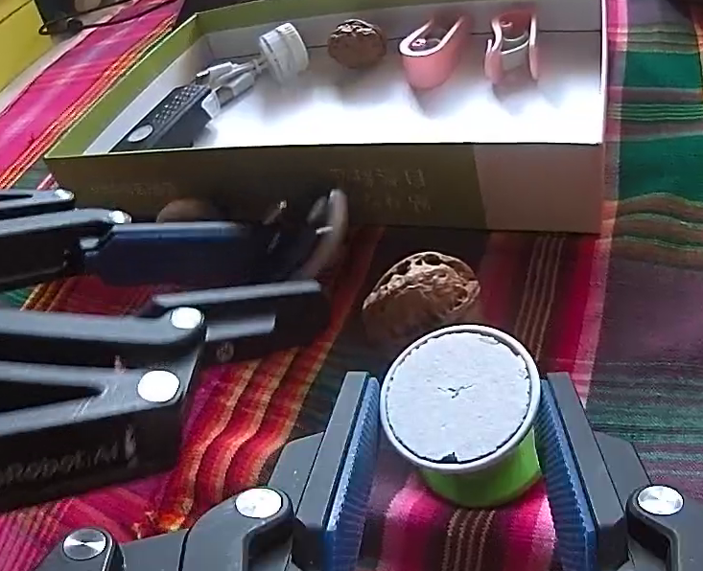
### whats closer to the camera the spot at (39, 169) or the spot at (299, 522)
The spot at (299, 522)

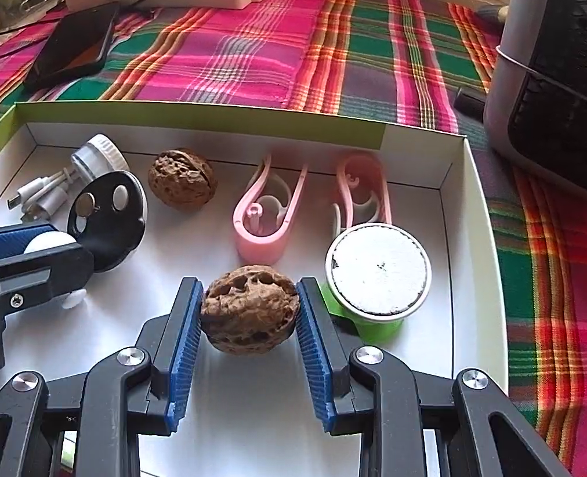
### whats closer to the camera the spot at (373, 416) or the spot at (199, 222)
The spot at (373, 416)

